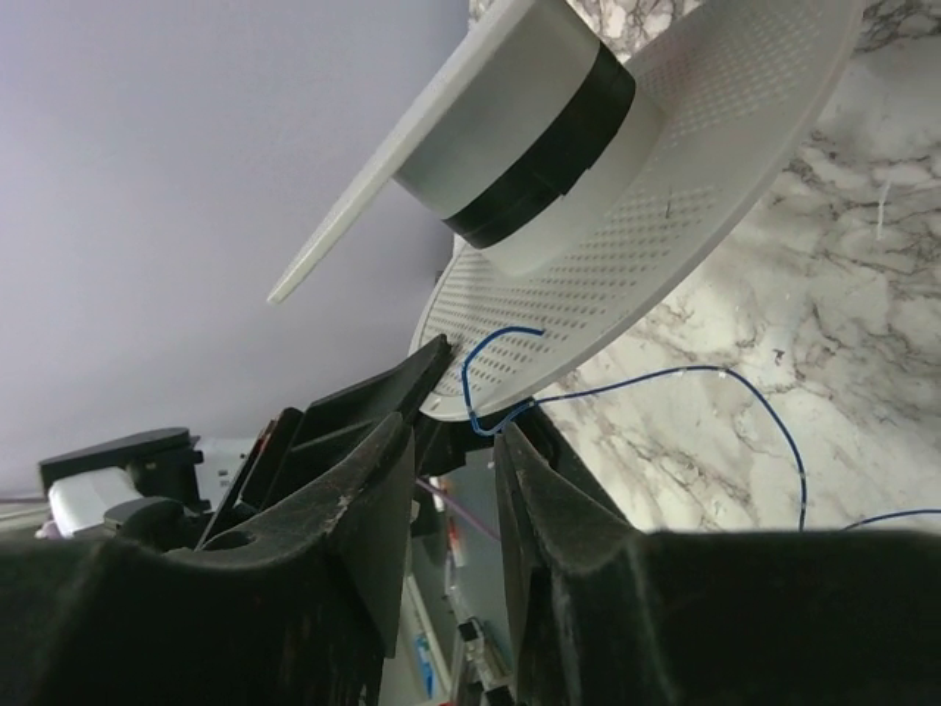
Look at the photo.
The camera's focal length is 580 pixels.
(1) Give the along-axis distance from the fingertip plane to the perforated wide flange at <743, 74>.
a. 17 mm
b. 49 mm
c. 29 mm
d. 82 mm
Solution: d
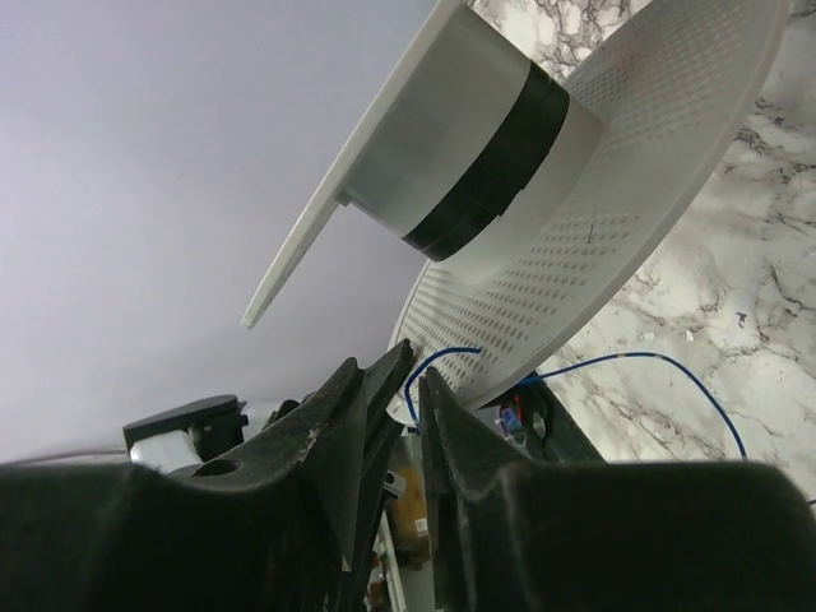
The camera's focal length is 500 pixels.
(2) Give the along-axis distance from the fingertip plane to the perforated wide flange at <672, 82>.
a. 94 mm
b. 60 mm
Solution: b
